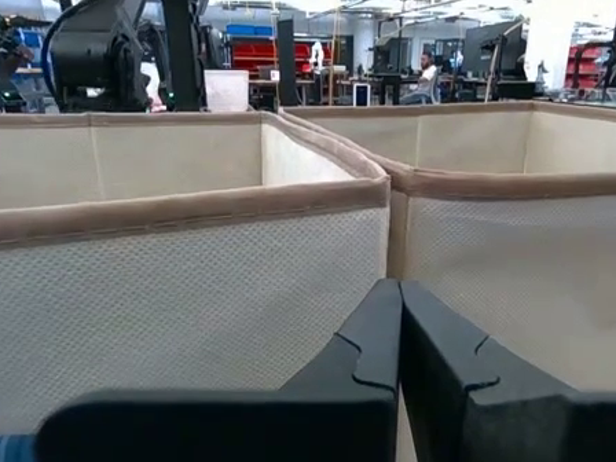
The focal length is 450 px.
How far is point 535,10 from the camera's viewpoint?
4009mm

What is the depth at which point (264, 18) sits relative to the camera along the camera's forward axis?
4.464 metres

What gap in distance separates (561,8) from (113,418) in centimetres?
499.2

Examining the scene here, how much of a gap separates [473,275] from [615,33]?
14.756 feet

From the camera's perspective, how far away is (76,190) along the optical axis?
1.323 feet

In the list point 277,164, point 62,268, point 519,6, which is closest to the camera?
point 62,268

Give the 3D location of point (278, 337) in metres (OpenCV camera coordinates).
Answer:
(-0.009, 0.035, 0.148)

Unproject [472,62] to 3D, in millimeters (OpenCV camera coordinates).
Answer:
(1375, -1406, 3578)

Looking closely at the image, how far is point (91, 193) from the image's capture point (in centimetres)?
40.6

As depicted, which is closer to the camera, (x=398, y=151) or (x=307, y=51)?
(x=398, y=151)

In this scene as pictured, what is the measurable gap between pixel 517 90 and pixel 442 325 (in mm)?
3781

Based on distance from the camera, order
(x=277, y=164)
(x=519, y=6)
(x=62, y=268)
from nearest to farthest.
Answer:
1. (x=62, y=268)
2. (x=277, y=164)
3. (x=519, y=6)

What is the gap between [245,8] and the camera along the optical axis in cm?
437.5

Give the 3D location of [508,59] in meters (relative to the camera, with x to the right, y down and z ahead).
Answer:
(1.594, -1.364, 3.379)

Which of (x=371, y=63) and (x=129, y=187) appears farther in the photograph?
(x=371, y=63)

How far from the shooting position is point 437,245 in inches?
6.27

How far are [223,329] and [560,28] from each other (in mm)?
4834

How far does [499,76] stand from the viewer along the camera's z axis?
11.121 ft

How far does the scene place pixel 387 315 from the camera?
8.2 cm

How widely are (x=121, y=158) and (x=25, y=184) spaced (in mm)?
79

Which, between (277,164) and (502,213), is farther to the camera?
(277,164)

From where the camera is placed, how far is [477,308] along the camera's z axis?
0.171 meters

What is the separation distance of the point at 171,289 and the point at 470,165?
0.432 meters
